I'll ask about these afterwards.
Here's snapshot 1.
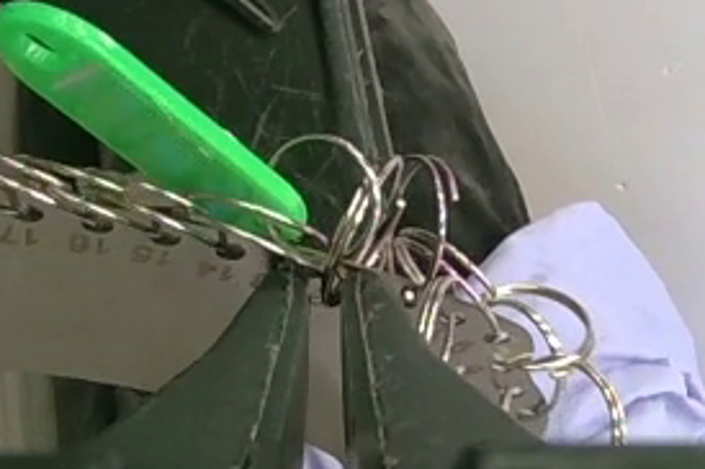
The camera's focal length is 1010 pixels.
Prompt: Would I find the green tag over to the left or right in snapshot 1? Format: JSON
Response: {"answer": "left"}

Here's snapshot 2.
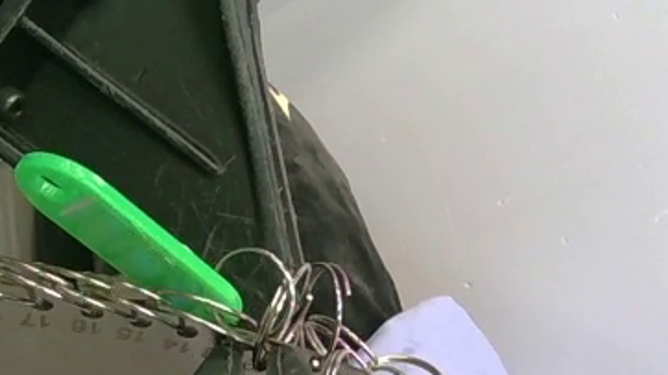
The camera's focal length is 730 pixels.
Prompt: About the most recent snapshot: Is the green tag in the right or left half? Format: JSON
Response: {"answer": "left"}

